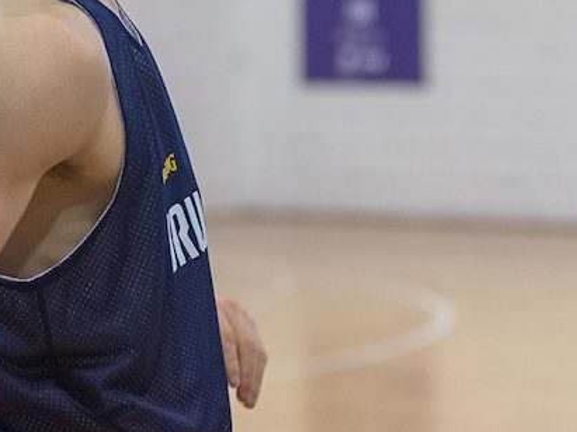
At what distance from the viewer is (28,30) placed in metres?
3.46

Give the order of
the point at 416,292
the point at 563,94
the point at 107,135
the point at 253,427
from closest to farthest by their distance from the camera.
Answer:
the point at 107,135
the point at 253,427
the point at 416,292
the point at 563,94

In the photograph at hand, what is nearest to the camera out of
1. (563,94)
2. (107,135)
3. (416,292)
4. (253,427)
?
(107,135)

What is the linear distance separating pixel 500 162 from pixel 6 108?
1988cm

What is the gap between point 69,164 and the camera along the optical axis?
3.57m

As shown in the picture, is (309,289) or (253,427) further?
(309,289)

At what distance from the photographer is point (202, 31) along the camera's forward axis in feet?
81.7

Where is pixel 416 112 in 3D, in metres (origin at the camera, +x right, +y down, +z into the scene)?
(0.77, -0.62, 23.75)

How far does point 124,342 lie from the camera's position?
3.67 m

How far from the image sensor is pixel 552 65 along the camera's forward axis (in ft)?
75.0

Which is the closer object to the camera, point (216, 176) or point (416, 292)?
point (416, 292)

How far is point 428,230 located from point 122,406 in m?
19.4

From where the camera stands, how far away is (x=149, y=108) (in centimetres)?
374

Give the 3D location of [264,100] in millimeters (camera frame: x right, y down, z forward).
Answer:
(-152, -736, 25102)

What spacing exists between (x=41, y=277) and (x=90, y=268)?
2.0 inches

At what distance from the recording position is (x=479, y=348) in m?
15.2

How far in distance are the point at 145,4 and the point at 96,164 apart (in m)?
20.7

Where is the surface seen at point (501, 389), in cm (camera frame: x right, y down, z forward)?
(73, 59, 1352)

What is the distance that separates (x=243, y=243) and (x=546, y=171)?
193cm

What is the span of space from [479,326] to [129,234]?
12613 mm

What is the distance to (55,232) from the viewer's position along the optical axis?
3625mm

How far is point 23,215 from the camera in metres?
3.59
